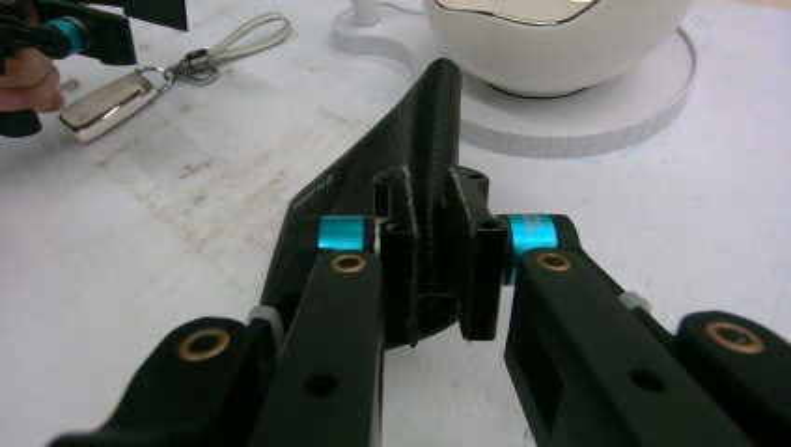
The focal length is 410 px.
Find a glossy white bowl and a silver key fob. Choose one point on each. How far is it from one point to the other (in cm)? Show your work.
Glossy white bowl: pixel (541, 47), depth: about 17.8 cm
Silver key fob: pixel (109, 107), depth: about 29.6 cm
Difference across the image: about 27.5 cm
Depth difference = 29.6 - 17.8 = 11.8 cm
Straight-line distance = sqrt(difference across the image^2 + depth difference^2) = sqrt(27.5^2 + 11.8^2) = 29.9 cm
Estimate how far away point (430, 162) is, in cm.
12.0
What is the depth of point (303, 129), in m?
0.266
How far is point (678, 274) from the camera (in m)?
0.167
